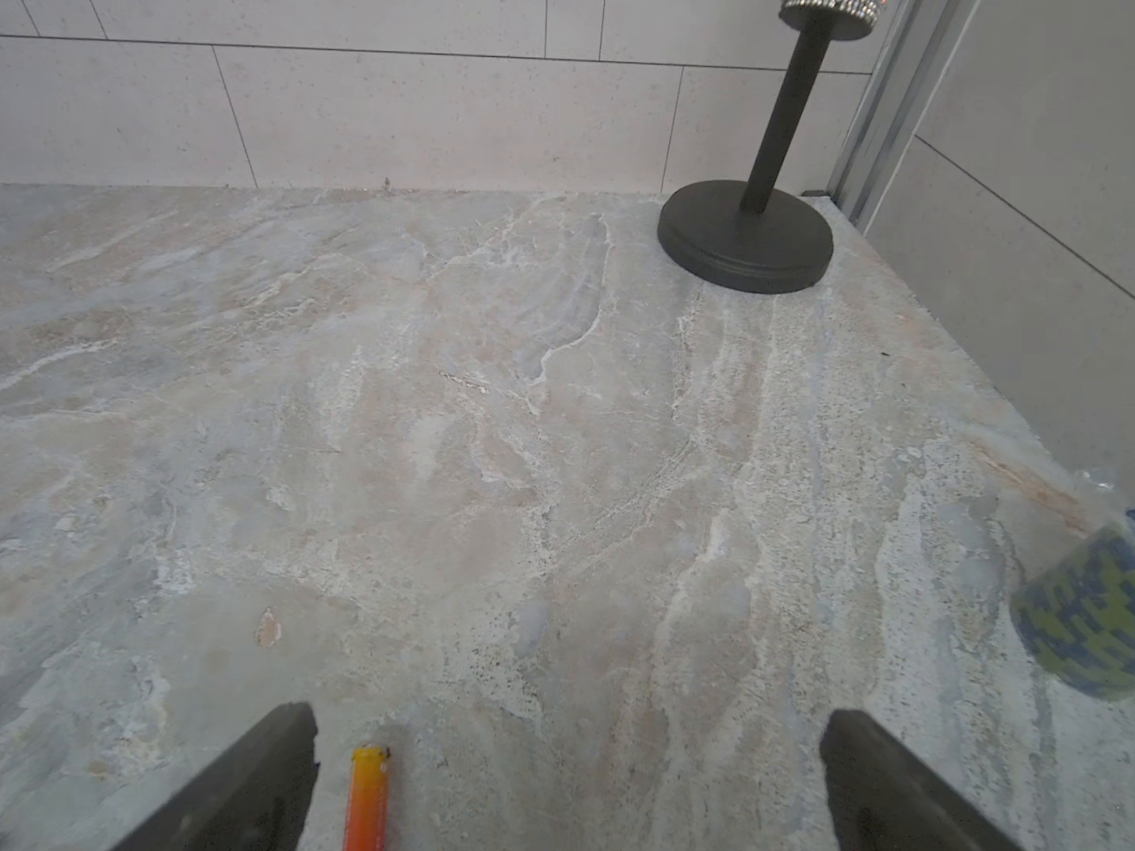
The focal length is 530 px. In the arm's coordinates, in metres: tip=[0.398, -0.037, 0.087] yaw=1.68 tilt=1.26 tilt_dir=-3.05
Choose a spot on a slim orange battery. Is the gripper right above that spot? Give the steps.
Slim orange battery: at (370, 759)
Where the gripper would land: (557, 832)
Offset right in the picture ≈ -0.053 m
Offset up in the picture ≈ 0.013 m
Picture right, in the arm's axes = (cos(yaw), sin(yaw)) = (cos(1.68), sin(1.68)) = (-0.109, 0.994)
Picture up, in the arm's axes = (-sin(yaw), cos(yaw)) = (-0.994, -0.109)
Move = offset right × picture right + offset up × picture up = -0.053 × (-0.109, 0.994) + 0.013 × (-0.994, -0.109) = (-0.007, -0.054) m
New position = tip + move = (0.398, -0.037) + (-0.007, -0.054) = (0.391, -0.091) m
Distance to move = √((-0.007)² + (-0.054)²) = 0.054 m
Lined up (within 0.02 m)? 0.054 ≥ 0.02, so no
